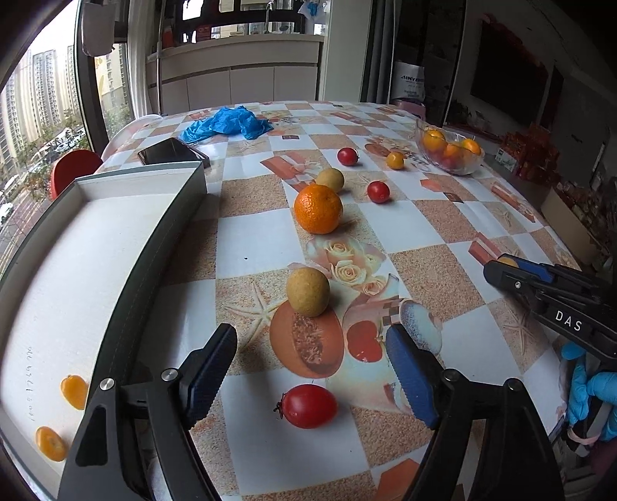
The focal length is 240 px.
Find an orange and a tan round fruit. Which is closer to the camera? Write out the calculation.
Orange: at (318, 209), depth: about 16.5 cm
Tan round fruit: at (308, 291), depth: about 12.6 cm
Comparison: 12.6 < 16.5
Closer: tan round fruit
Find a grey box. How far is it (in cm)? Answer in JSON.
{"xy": [154, 239], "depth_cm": 12.9}
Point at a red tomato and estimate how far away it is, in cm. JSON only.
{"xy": [306, 405], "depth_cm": 8.8}
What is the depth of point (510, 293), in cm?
15.7
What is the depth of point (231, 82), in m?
1.137
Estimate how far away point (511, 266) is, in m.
0.141
